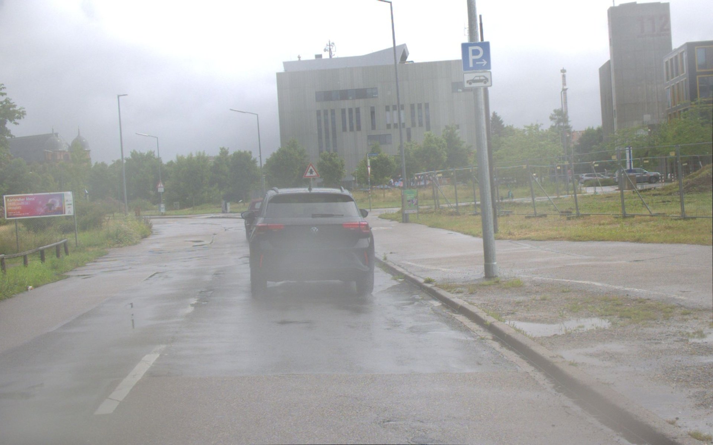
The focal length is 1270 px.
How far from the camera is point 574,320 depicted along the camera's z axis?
517 inches

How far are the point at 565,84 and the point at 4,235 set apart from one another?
2894cm

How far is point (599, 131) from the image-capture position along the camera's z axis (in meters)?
18.2

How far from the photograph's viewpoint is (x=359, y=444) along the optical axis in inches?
295

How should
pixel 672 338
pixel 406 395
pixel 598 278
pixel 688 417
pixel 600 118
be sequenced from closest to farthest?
1. pixel 688 417
2. pixel 406 395
3. pixel 672 338
4. pixel 598 278
5. pixel 600 118

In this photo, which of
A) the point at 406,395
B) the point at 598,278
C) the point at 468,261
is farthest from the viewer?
the point at 468,261

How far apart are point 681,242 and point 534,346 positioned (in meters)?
12.6

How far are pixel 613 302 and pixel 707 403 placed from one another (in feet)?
19.1

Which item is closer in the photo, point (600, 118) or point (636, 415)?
point (636, 415)

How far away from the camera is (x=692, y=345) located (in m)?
10.9

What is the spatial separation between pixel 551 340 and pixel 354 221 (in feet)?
20.4

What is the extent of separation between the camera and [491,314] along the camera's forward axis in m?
13.7

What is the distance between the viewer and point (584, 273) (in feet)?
59.0

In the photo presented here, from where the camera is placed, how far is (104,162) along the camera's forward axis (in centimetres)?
7743

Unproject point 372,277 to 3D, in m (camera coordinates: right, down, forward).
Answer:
(0.24, 0.81, 17.29)

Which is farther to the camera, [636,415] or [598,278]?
[598,278]

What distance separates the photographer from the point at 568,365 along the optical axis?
9.96m

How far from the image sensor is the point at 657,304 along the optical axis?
13495 millimetres

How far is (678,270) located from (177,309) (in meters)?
6.70

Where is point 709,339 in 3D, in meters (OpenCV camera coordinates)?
(3.05, 1.03, 10.90)

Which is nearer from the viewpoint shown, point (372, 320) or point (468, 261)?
point (372, 320)

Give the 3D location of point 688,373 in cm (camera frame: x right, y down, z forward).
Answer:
(241, 111, 918)

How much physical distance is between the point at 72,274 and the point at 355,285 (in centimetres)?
1423
